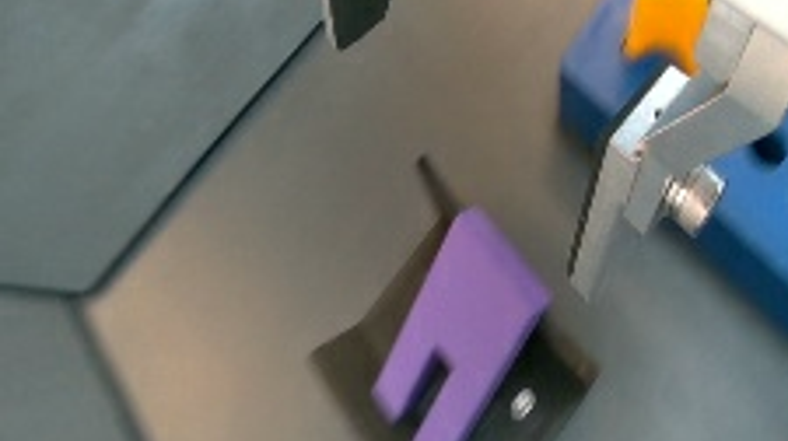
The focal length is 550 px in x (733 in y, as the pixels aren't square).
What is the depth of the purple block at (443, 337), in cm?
28.0
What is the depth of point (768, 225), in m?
0.270
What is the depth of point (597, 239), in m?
0.123
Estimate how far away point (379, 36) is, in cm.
39.7
